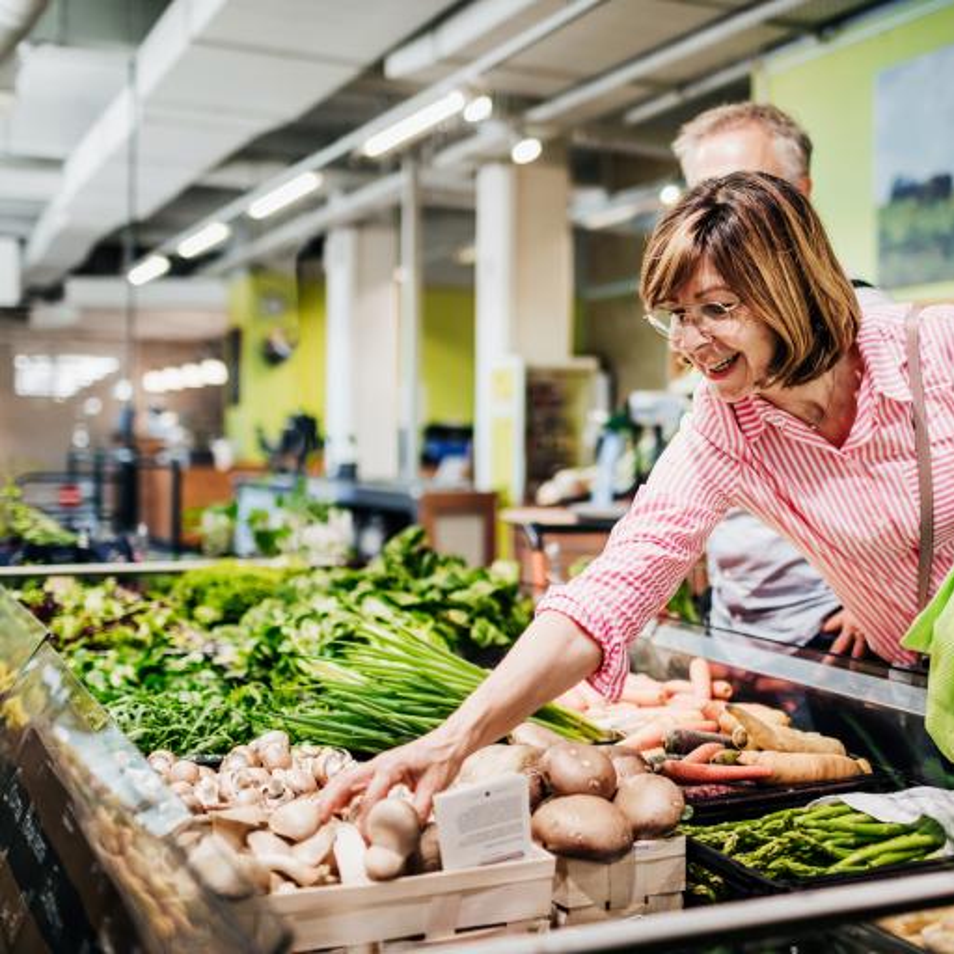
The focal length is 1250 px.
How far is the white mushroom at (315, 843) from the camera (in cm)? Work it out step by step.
Endpoints: (293, 854), (335, 825)
True span ≈ 5.7 cm
Span in pixels = √((335 - 293)² + (854 - 825)²) = 51 px
Depth = focal length × true span / span in pixels = 1250 × 5.7 / 51 = 139.7 cm
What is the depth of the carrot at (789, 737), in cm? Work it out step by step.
Endpoints: (726, 712), (846, 755)
True span ≈ 21.3 cm
Span in pixels = √((846 - 726)² + (755 - 712)²) = 127 px
Depth = focal length × true span / span in pixels = 1250 × 21.3 / 127 = 209.6 cm
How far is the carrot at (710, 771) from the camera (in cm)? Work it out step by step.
Endpoints: (660, 769), (770, 777)
True span ≈ 17.1 cm
Span in pixels = √((770 - 660)² + (777 - 769)²) = 110 px
Depth = focal length × true span / span in pixels = 1250 × 17.1 / 110 = 194.3 cm
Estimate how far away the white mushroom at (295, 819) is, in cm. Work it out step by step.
Endpoints: (268, 821), (321, 821)
True span ≈ 6.2 cm
Span in pixels = 321 - 268 = 53 px
Depth = focal length × true span / span in pixels = 1250 × 6.2 / 53 = 146.2 cm
